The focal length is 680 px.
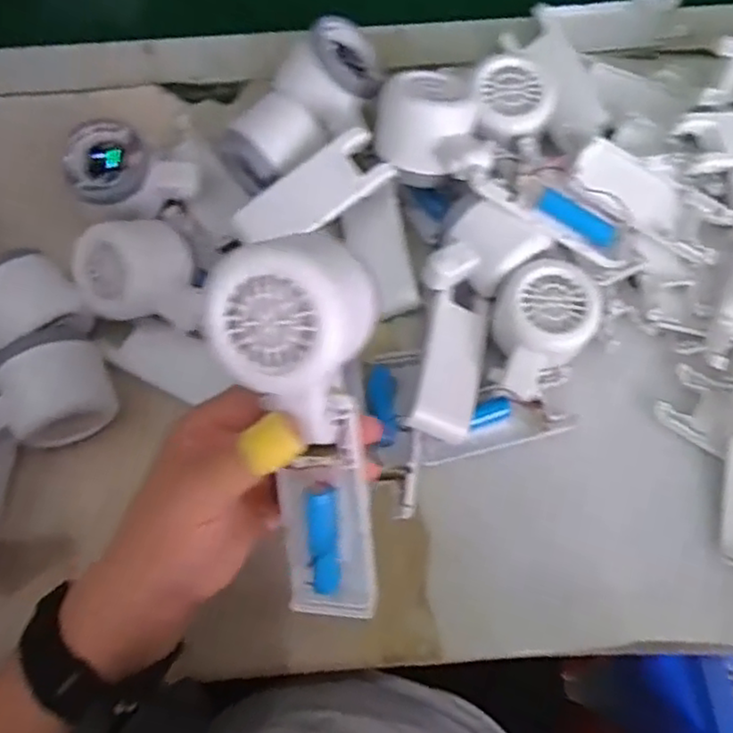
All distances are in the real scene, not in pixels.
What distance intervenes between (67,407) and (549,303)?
289 mm

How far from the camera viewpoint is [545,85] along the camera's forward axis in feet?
1.42

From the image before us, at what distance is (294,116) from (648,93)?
0.796 feet

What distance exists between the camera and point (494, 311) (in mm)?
424

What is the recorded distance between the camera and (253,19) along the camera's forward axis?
760 mm

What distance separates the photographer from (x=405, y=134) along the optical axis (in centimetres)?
41.8

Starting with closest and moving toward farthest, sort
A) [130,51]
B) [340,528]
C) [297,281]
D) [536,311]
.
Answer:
[297,281], [340,528], [536,311], [130,51]

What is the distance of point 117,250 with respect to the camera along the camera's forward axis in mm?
393

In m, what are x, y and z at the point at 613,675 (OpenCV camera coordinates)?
(0.219, 0.274, 0.603)

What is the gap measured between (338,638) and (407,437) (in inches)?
4.91

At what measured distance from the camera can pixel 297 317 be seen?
0.25 m

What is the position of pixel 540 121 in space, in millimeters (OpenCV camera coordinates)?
(112, -157, 437)

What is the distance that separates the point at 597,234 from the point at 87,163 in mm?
321

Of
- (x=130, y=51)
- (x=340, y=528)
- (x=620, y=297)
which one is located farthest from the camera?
(x=130, y=51)

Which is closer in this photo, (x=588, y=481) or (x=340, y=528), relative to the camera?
(x=340, y=528)

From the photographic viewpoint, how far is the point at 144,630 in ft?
0.97

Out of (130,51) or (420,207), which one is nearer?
(420,207)

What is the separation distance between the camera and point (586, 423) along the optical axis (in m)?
0.42

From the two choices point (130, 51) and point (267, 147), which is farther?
point (130, 51)

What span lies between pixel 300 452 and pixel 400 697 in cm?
28.8

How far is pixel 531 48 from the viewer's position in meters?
0.47

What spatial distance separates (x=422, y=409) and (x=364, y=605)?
4.94 inches

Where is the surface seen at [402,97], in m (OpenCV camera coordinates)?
(0.022, -0.163, 0.412)
